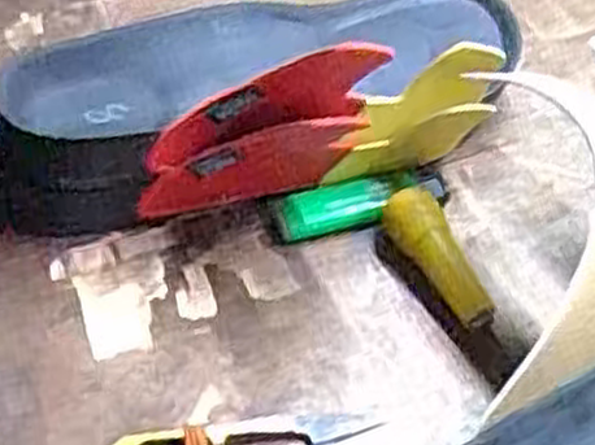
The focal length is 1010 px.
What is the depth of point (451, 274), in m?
0.42
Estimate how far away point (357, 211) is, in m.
0.45
